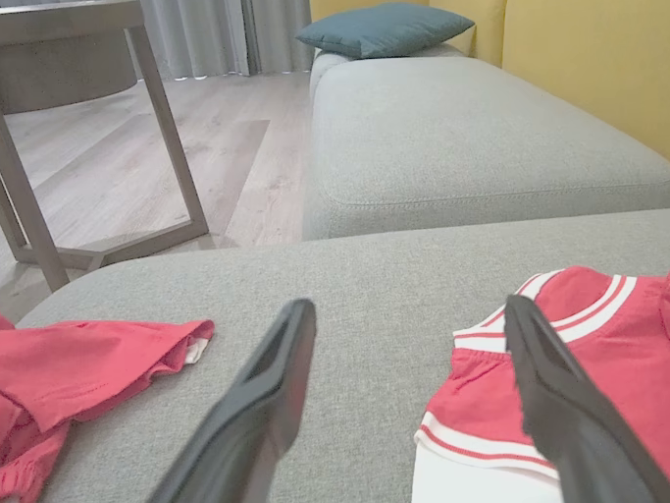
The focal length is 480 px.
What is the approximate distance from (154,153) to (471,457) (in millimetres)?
2098

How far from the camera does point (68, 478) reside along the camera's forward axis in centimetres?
26.0

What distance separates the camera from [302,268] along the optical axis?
42.2 cm

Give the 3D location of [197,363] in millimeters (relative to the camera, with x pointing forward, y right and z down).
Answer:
(323, -88, 73)

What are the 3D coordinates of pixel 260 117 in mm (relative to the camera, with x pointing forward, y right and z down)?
(2543, -369, -681)

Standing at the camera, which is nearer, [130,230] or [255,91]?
[130,230]

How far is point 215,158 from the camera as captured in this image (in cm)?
196.3

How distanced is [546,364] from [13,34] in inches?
38.57

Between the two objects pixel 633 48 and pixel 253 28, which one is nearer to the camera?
pixel 633 48

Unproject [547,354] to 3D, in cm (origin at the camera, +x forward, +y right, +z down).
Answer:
(8.4, 4.0, 1.9)

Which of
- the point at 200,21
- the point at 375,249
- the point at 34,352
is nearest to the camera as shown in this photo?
the point at 34,352

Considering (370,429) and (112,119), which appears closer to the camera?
(370,429)

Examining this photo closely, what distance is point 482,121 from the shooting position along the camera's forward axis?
0.789m

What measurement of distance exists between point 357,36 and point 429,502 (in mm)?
1639

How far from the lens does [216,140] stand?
2191 millimetres

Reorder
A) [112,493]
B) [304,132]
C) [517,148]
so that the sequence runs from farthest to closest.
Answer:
[304,132]
[517,148]
[112,493]

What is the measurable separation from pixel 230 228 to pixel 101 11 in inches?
24.36

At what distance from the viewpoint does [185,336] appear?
32.4 cm

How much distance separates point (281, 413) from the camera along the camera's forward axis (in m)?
0.084

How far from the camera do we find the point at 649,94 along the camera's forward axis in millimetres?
769

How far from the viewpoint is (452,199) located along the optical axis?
628 millimetres

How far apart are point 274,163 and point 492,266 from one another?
157.6 centimetres

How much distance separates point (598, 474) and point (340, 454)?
20.1 centimetres
